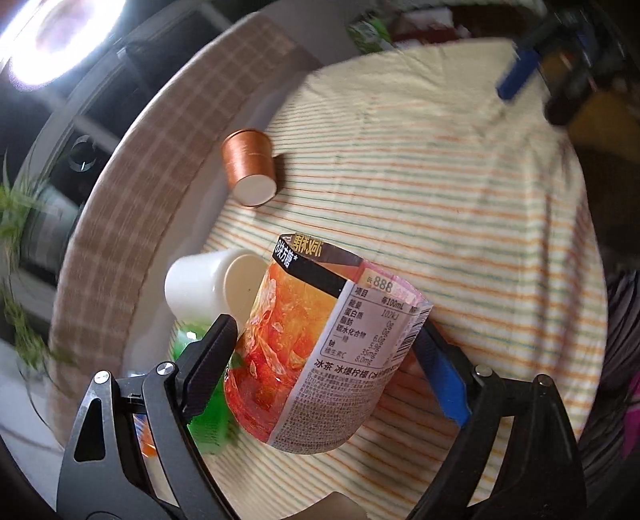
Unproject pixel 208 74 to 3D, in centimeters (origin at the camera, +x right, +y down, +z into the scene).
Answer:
(-18.1, -28.8, 28.6)

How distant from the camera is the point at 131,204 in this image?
25.4cm

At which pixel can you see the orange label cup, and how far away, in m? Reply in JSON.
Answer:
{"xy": [320, 352], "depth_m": 0.077}

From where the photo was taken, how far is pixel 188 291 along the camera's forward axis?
0.19 m

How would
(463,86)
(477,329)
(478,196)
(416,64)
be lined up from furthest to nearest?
1. (416,64)
2. (463,86)
3. (478,196)
4. (477,329)

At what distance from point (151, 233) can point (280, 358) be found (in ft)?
1.01

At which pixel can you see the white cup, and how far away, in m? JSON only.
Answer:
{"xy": [200, 284], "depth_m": 0.177}

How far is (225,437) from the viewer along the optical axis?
0.549 ft

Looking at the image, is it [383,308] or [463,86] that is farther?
[463,86]

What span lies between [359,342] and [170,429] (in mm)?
63

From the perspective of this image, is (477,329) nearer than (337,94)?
Yes

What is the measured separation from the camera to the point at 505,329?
0.368ft

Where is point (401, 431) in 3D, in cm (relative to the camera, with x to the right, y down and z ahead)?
(5.0, 11.2, 12.0)

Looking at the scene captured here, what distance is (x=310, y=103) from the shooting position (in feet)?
1.07

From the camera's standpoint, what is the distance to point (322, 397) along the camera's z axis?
0.258 ft

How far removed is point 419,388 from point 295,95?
0.45 meters

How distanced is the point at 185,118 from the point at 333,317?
14.41 inches

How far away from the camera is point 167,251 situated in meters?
0.31

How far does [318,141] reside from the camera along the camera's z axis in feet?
0.93
